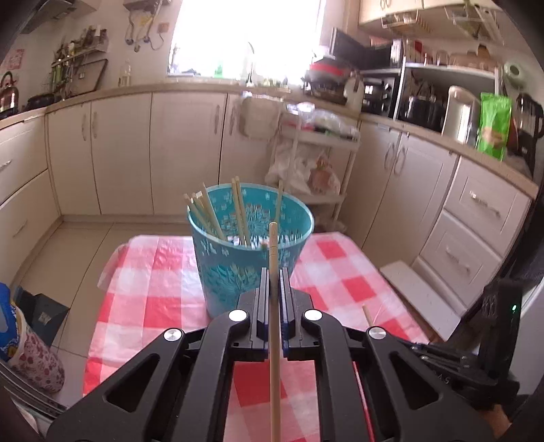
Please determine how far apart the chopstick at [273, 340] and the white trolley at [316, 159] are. 829 millimeters
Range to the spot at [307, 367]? 214 millimeters
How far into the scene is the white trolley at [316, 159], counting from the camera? 843 millimeters
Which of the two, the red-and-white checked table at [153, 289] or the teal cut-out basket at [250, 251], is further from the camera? The red-and-white checked table
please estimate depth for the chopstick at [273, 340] 106 millimeters
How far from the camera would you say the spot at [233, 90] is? 834 millimeters
